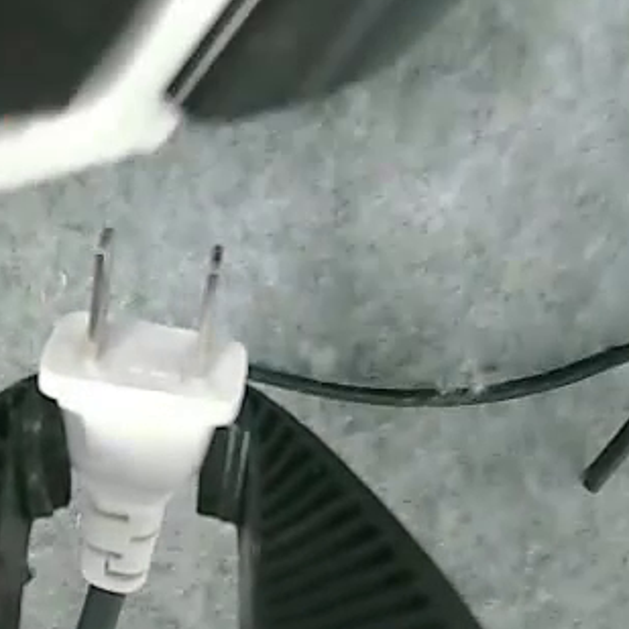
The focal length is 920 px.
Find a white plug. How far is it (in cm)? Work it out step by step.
Pixel: (147, 391)
Edge pixels: (41, 359), (208, 444)
Span in pixels = sqrt((208 - 41)**2 + (444 - 359)**2) = 187 px
True span ~ 2.4 cm
Distance = focal length * true span / span in pixels = 920 * 2.4 / 187 = 11.8 cm
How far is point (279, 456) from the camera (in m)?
0.11
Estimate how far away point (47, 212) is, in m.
0.20
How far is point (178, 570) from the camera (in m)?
0.25
